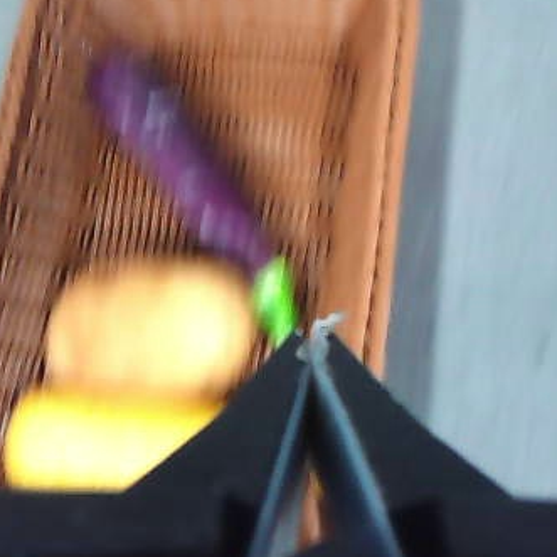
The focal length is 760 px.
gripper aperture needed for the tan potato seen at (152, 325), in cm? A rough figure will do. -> 5 cm
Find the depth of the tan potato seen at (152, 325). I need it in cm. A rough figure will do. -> 31 cm
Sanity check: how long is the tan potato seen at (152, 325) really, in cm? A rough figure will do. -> 9 cm
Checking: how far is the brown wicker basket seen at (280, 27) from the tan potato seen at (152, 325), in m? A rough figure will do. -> 0.18 m
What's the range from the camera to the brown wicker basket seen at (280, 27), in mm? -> 405 mm
